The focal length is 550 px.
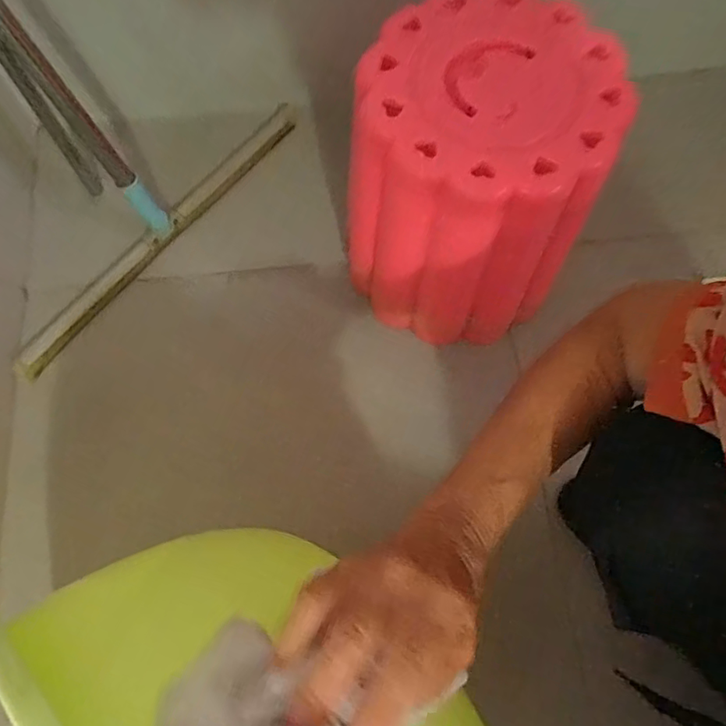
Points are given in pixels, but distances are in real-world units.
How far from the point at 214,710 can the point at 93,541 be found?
17.71 inches

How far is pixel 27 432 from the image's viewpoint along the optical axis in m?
0.62

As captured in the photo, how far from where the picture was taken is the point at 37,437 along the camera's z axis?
0.62 meters

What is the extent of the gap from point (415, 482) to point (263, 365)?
226mm

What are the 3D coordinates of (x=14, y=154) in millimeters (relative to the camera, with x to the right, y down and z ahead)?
(-421, -250, 670)

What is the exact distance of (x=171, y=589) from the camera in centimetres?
37.9

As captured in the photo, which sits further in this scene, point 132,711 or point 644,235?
point 644,235

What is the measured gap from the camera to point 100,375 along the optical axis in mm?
626

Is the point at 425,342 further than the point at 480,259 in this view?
Yes

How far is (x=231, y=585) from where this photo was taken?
1.294ft

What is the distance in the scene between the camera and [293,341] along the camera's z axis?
0.65 m

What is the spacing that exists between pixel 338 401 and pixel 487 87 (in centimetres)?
35.0

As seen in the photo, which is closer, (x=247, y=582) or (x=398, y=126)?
(x=247, y=582)

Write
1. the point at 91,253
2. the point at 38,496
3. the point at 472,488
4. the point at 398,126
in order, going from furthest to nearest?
the point at 91,253
the point at 38,496
the point at 398,126
the point at 472,488

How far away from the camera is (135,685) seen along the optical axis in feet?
1.13

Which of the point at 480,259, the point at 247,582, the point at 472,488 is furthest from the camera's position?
the point at 480,259

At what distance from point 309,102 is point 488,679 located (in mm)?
714

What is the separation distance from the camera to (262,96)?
722 millimetres

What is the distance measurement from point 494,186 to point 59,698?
463mm

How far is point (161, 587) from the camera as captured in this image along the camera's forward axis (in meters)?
0.38

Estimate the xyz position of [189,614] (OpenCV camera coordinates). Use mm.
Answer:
(-124, 179, 377)

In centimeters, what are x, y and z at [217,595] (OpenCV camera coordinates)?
(-10.6, 17.1, 38.9)

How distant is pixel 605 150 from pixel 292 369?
382mm
